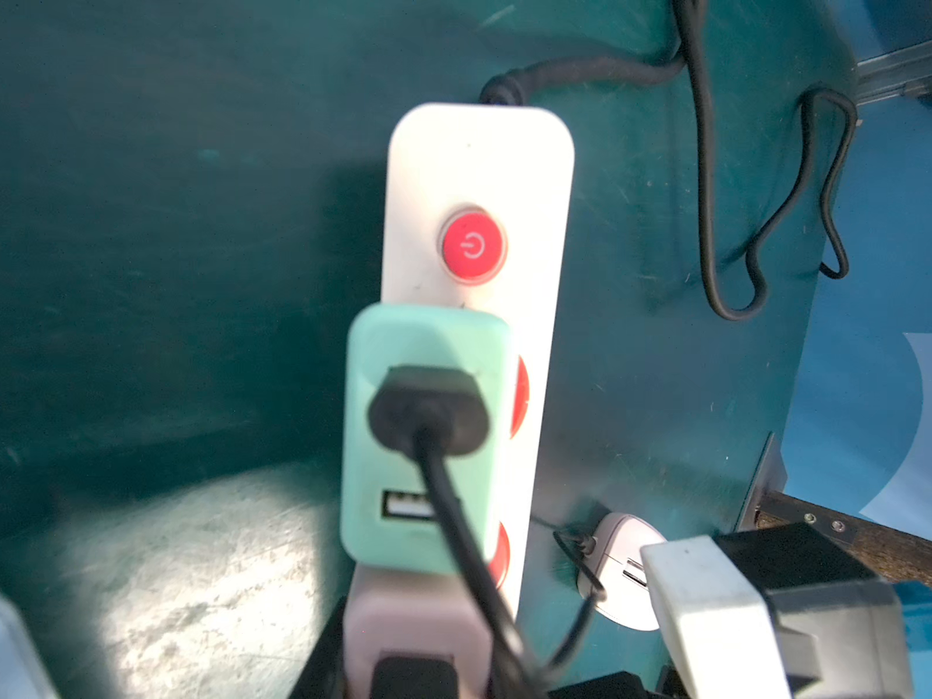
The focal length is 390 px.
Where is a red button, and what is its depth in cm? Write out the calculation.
Position in the image: (473, 246)
Endpoints: (444, 257), (503, 237)
Size in pixels = √((503 - 444)² + (257 - 237)²) = 62 px
Actual size ≈ 1.4 cm
Distance from the camera = focal length × actual size / size in pixels = 390 × 1.4 / 62 = 8.8 cm
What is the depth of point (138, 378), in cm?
9.3
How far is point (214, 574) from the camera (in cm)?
11.2
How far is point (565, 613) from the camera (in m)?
0.240
